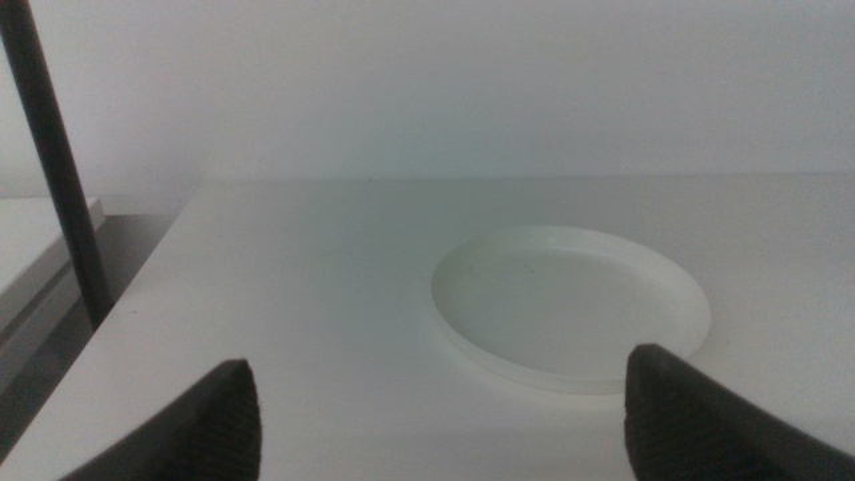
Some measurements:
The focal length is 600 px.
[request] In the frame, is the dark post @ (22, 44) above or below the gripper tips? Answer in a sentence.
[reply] The dark post @ (22, 44) appears above the gripper tips in the frame.
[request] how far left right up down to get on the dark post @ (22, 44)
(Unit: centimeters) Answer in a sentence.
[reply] To aim the arm at the dark post @ (22, 44), jog it 24.1 centimetres left and 4.7 centimetres up.
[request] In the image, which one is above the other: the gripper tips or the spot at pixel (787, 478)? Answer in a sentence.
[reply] In the image, the gripper tips are above the spot at pixel (787, 478).
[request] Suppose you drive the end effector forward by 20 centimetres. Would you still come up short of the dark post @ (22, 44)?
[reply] Yep
